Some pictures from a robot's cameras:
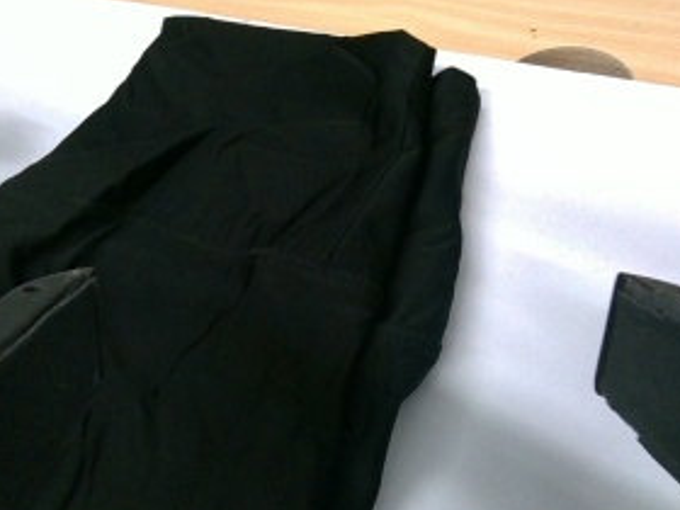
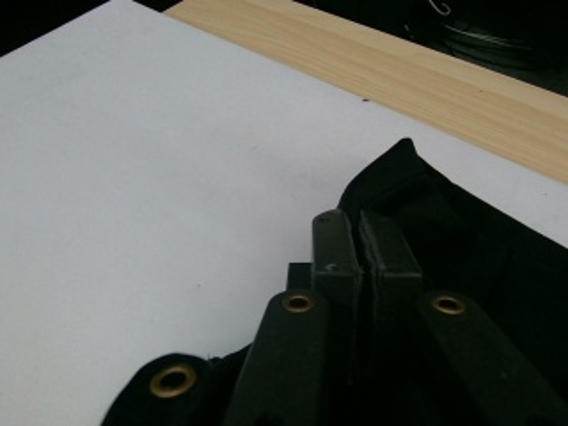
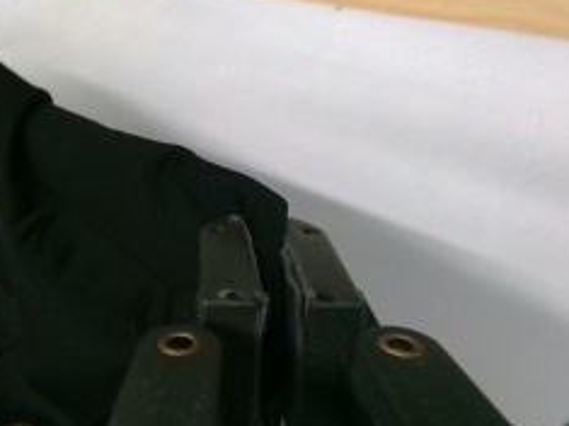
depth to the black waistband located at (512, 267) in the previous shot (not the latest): 13.0 cm
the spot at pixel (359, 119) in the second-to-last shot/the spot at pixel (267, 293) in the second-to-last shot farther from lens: The spot at pixel (359, 119) in the second-to-last shot
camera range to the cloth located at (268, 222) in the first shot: 16.7 cm
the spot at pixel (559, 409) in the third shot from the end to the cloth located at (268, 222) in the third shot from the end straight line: 9.6 cm
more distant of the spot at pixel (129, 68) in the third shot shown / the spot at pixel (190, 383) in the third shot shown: The spot at pixel (129, 68) in the third shot shown
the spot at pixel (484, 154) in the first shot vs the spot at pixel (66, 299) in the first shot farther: The spot at pixel (484, 154) in the first shot
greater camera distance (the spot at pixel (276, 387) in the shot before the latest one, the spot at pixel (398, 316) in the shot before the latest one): The spot at pixel (398, 316) in the shot before the latest one
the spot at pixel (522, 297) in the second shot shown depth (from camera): 11.9 cm
